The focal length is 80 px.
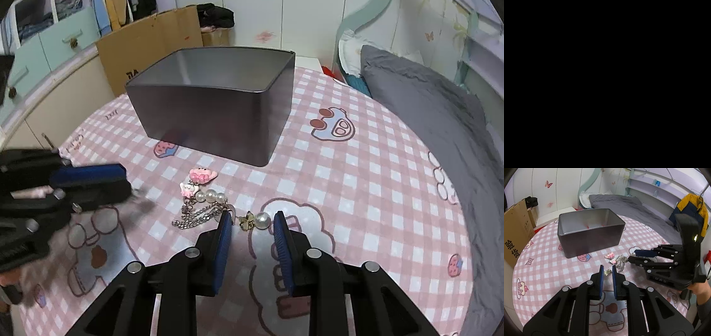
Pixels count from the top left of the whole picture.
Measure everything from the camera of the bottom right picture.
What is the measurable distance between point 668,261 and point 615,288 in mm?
229

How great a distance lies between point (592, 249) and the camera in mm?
178

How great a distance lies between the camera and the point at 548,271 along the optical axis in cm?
12.9

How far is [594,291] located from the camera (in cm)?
7.0

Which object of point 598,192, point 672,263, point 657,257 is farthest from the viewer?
point 598,192

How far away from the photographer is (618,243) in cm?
20.8

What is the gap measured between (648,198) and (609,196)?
85.1 cm

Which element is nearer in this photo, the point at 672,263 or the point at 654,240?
the point at 672,263

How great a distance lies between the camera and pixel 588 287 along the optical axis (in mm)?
70

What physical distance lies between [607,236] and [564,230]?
0.13 metres

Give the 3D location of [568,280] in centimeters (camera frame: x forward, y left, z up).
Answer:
(13.0, 7.6, -6.2)

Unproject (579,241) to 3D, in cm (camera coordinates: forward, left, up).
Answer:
(14.6, 5.4, 1.1)

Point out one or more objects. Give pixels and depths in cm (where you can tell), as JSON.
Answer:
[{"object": "small gold charm", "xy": [608, 272], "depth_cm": 14.6}, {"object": "cardboard carton", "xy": [515, 230]}, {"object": "pink checked cloth", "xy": [542, 271], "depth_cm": 12.6}, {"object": "box", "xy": [592, 240], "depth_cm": 15.8}, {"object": "chain", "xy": [621, 264]}, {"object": "grey bed", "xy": [627, 207], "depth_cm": 104.2}]

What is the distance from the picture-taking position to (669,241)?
2.135 ft

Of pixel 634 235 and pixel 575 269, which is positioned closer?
pixel 575 269

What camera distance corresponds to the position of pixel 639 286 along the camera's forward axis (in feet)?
0.47

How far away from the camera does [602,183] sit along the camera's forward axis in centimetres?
112.1

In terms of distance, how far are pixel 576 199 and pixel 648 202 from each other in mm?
1399
